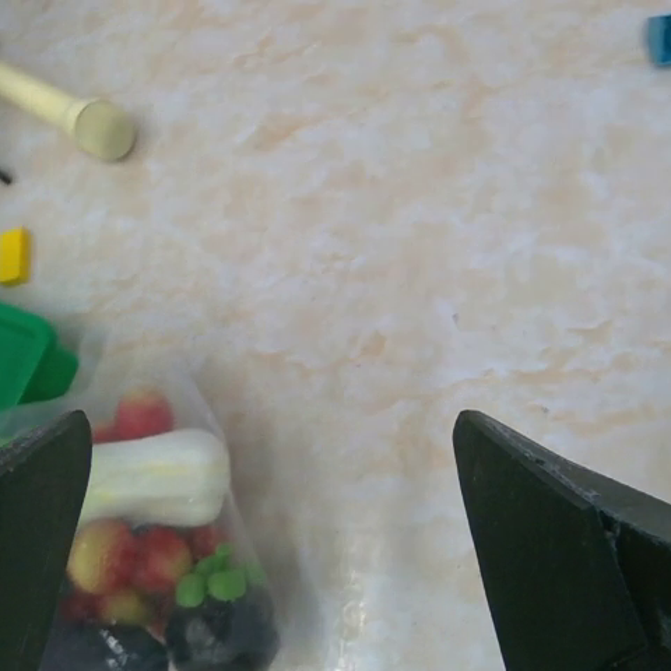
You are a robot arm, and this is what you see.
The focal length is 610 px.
Which way does the red strawberry at (x=167, y=558) need to move, left or right, to be horizontally centred in the photo?

right

Quick one: the red strawberry at (x=167, y=558) wider than 63 millimeters? (Y/N)

N

